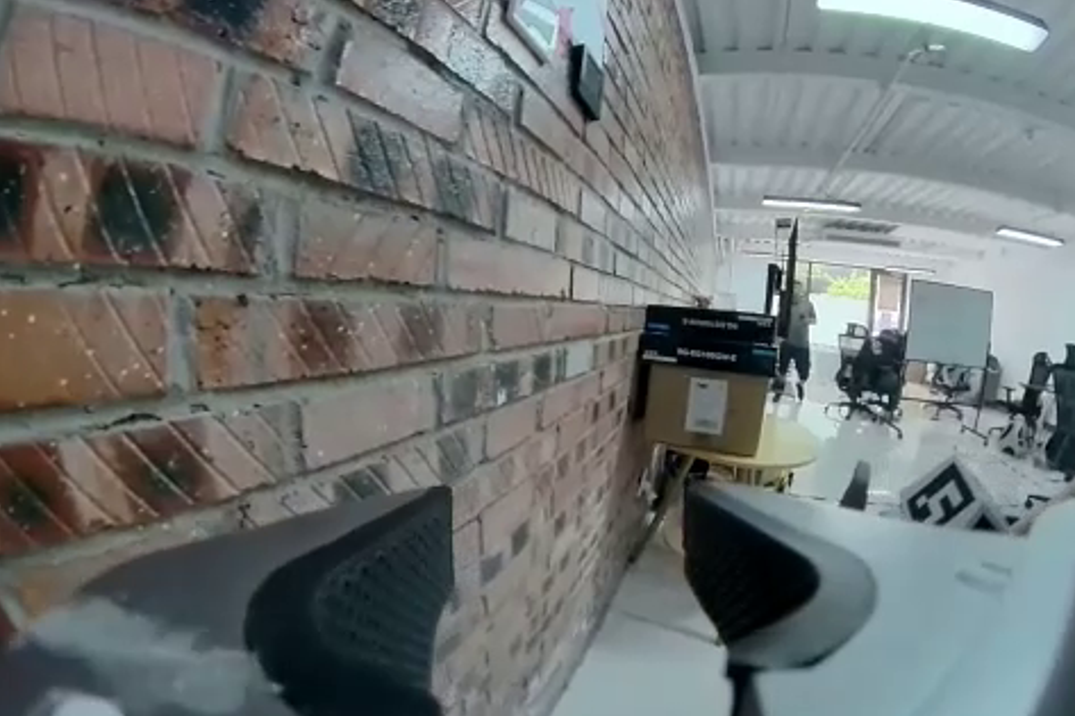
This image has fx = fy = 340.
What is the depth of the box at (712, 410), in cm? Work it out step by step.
Actual size ≈ 31.7 cm
Edge pixels: (645, 400), (762, 418)
Size in pixels = √((762 − 645)² + (418 − 400)²) = 118 px
Depth = focal length × actual size / size in pixels = 340 × 31.7 / 118 = 91.3 cm
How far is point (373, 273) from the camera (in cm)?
21.1
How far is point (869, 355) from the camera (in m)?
3.011
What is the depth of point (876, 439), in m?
2.549
